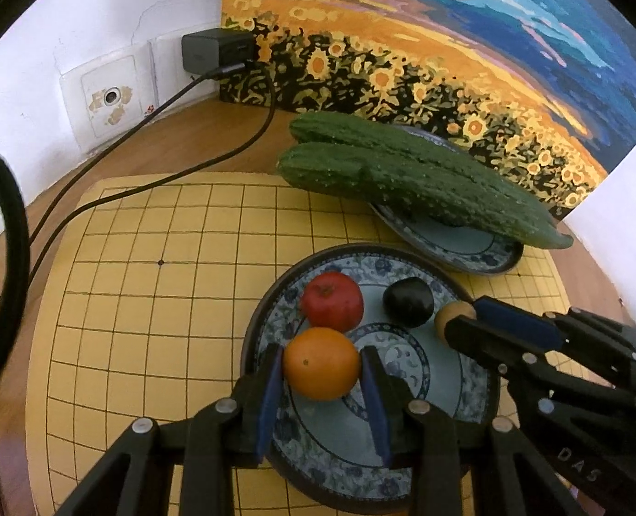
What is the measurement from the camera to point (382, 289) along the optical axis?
0.540 ft

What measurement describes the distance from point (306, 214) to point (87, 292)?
155mm

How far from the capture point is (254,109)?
0.881ft

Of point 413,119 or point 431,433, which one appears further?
point 413,119

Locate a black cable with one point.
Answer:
(163, 181)

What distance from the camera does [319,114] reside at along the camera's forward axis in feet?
0.559

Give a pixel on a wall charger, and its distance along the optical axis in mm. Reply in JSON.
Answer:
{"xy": [215, 48], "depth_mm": 170}

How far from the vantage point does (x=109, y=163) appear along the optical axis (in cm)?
19.3

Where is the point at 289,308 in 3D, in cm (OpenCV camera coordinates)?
(-1.4, 2.6, 14.3)

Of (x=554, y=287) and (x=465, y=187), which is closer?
(x=465, y=187)

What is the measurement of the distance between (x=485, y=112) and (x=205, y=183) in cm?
27.4

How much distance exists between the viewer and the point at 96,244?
147mm

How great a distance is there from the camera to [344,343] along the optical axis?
11.0cm

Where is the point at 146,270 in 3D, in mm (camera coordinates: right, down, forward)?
(-103, 6, 146)

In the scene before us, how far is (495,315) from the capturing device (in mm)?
131

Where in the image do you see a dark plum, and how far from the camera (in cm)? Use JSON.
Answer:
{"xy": [408, 295], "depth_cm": 14.1}

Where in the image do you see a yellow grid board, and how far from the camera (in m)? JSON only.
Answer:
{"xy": [146, 297], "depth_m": 0.138}

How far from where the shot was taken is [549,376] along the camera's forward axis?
0.239ft

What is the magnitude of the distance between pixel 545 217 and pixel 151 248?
1.027ft

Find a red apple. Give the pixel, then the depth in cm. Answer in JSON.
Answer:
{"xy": [332, 301], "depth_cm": 12.5}

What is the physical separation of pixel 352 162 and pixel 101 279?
16.6 centimetres
